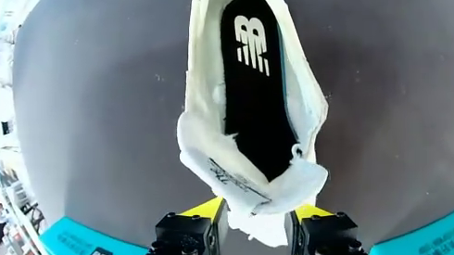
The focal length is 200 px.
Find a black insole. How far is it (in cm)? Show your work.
Pixel: (254, 105)
Edge pixels: (225, 92), (284, 83)
Size in the image = √((284 − 225)² + (92 − 83)²) = 60 px
Real size ≈ 5.6 cm
Distance from the camera = focal length × real size / size in the image = 200 × 5.6 / 60 = 18.7 cm
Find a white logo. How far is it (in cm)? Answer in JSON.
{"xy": [251, 45], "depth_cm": 16.8}
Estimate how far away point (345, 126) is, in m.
0.217
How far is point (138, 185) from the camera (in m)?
0.252
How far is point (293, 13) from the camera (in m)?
0.195
